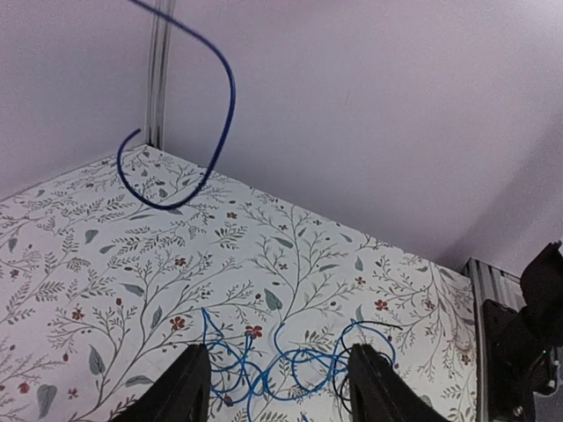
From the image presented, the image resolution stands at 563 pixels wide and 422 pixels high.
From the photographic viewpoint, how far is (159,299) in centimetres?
28.8

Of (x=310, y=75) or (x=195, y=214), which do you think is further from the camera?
(x=310, y=75)

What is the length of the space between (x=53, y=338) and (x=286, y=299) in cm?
25.2

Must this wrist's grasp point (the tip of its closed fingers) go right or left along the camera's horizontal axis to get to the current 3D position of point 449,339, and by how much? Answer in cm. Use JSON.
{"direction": "right", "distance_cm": 20.9}

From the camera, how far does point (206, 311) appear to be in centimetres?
28.9

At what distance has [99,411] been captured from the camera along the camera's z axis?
0.172 m

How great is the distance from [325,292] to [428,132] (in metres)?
0.294

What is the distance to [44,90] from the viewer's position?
380 millimetres

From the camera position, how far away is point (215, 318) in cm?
28.4

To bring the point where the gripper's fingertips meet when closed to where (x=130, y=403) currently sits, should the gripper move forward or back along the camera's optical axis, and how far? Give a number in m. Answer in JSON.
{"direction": "forward", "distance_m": 0.092}

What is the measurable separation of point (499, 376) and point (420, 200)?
30.9 centimetres

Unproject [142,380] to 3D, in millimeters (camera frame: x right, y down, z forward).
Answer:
(-116, 148, 208)

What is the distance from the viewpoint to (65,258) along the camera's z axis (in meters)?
0.298

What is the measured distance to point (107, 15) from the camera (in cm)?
42.3

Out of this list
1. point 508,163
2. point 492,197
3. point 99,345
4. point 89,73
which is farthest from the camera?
point 89,73

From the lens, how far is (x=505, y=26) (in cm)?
29.9

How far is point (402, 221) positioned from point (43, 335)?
21.27 inches

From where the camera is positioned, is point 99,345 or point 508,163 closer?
point 99,345

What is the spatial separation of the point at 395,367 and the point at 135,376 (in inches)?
9.83

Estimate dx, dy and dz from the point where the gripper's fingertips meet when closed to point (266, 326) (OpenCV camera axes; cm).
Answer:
(-1.3, 7.0, 19.4)

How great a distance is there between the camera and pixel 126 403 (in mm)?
186

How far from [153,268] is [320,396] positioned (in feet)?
0.746

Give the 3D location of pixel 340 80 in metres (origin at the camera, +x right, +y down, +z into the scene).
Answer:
(0.101, -0.206, 0.453)

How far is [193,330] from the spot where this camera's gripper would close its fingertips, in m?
0.204

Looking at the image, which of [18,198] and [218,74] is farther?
[218,74]

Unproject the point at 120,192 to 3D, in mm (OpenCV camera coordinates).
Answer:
(-257, -24, 443)

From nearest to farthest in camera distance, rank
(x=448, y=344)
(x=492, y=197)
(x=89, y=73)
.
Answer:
(x=448, y=344), (x=492, y=197), (x=89, y=73)
